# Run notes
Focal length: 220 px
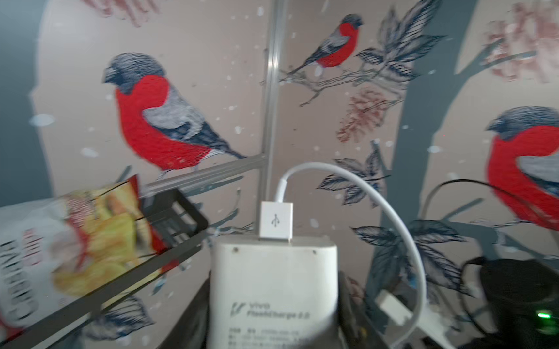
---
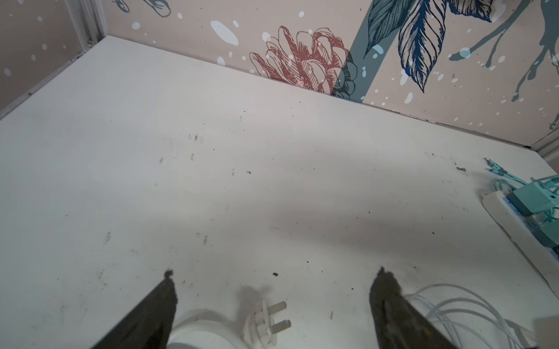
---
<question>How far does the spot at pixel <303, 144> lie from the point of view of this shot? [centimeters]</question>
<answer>39.3 cm.</answer>
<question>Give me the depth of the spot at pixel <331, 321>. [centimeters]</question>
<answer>24.5 cm.</answer>
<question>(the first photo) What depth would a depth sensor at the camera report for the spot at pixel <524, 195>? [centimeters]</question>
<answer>51.7 cm.</answer>
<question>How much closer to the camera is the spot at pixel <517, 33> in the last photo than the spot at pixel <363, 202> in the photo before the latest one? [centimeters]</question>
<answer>22.6 cm.</answer>
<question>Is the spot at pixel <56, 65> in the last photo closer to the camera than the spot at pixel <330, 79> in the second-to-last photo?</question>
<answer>Yes.</answer>
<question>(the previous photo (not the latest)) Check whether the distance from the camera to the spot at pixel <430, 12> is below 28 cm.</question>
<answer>No.</answer>
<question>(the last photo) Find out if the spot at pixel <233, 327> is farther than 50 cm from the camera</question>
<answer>No.</answer>
